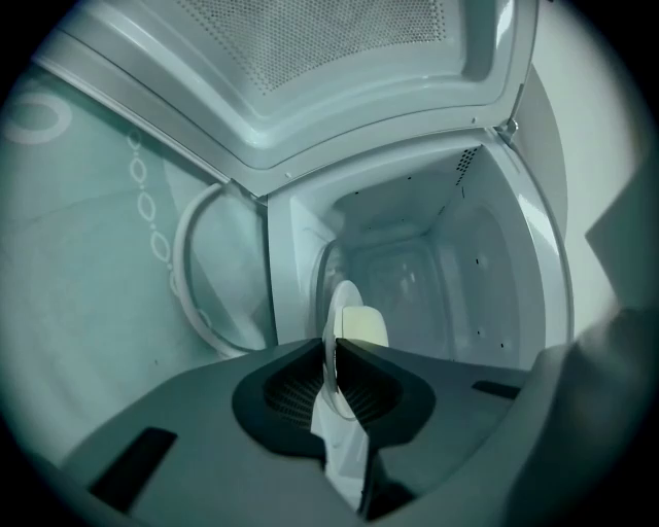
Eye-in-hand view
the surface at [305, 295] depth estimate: 12.7 cm.
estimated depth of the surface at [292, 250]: 12.9 cm.
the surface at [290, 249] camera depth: 12.9 cm.
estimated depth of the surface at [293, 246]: 12.9 cm.
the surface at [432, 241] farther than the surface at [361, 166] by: 17.4 cm.
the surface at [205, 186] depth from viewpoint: 9.7 cm.
